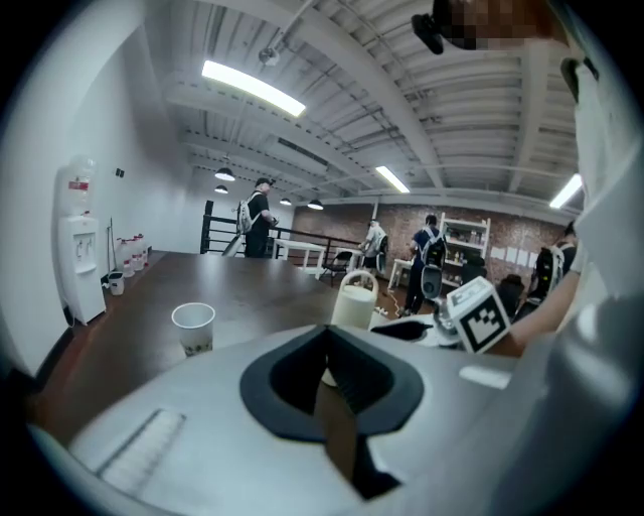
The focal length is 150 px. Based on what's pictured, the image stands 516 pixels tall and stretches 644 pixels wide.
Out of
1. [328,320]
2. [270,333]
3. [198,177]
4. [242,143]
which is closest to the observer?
[270,333]

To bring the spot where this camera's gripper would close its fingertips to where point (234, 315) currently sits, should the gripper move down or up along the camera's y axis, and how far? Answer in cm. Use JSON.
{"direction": "down", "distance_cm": 11.7}

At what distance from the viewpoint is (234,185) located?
16.898ft

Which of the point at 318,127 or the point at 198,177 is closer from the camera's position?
the point at 318,127

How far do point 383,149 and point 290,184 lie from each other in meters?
3.853

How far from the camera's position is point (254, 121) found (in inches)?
74.36

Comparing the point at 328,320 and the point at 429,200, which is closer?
the point at 328,320

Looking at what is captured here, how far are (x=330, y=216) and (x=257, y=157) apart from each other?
323.6 cm

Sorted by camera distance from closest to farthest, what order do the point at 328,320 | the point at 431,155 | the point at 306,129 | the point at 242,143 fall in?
the point at 328,320
the point at 431,155
the point at 306,129
the point at 242,143

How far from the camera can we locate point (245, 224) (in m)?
1.807

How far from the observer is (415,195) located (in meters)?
3.602

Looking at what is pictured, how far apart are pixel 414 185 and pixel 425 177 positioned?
0.519m

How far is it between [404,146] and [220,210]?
20.068 feet

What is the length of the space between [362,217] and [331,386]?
4956 millimetres

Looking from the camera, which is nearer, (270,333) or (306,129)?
(270,333)

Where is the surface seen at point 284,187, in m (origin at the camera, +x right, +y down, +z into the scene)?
(-1.465, -2.532, 5.413)

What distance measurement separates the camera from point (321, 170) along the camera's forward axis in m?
3.692

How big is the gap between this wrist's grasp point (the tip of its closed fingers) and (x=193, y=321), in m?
0.289

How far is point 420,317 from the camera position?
244 mm

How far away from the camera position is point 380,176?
3540 millimetres

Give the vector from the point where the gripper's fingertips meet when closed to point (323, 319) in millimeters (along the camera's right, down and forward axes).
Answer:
(-6, 155, 351)

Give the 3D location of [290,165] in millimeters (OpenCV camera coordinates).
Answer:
(-977, -2668, 4139)

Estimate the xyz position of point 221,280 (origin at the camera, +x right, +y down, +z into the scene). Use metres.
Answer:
(-0.419, 0.109, 0.559)

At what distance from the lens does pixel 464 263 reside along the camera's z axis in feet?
7.545

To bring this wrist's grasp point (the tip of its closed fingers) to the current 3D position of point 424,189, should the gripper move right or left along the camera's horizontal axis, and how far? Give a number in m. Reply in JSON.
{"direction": "right", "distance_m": 2.405}

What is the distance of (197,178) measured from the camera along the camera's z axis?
169.29 inches

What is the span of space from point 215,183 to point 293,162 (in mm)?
3308
